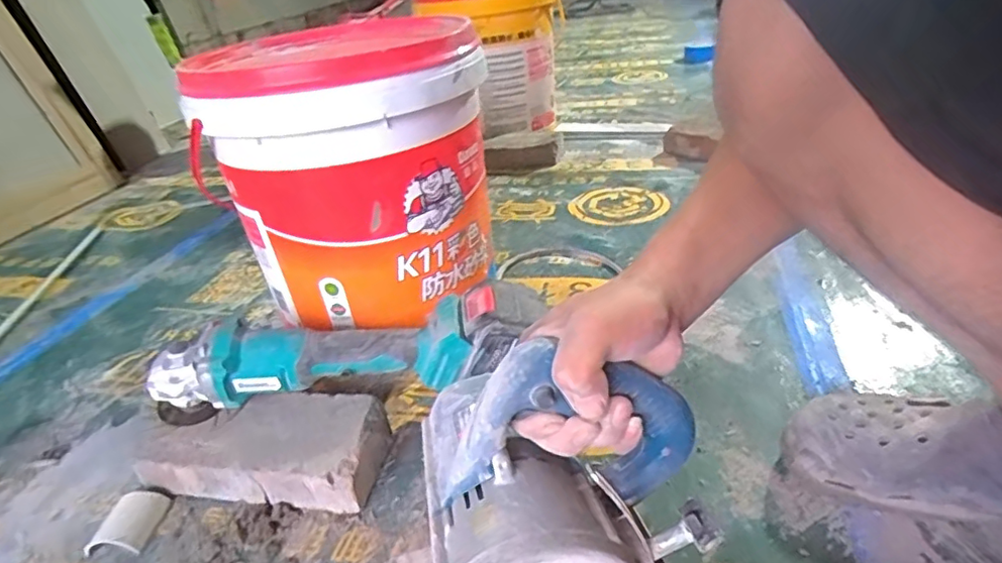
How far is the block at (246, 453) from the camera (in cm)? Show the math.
Opposite edges: (138, 449), (387, 456)
Actual size ~ 23.8 cm
Apparent size = sqrt((387 - 138)**2 + (456 - 449)**2) = 249 px
Focal length ~ 590 px
Depth = focal length * actual size / apparent size = 590 * 23.8 / 249 = 56.4 cm
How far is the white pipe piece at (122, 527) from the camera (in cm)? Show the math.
Opposite edges: (84, 555), (172, 498)
Actual size ~ 9.4 cm
Apparent size = sqrt((172 - 84)**2 + (555 - 498)**2) = 105 px
Depth = focal length * actual size / apparent size = 590 * 9.4 / 105 = 52.8 cm
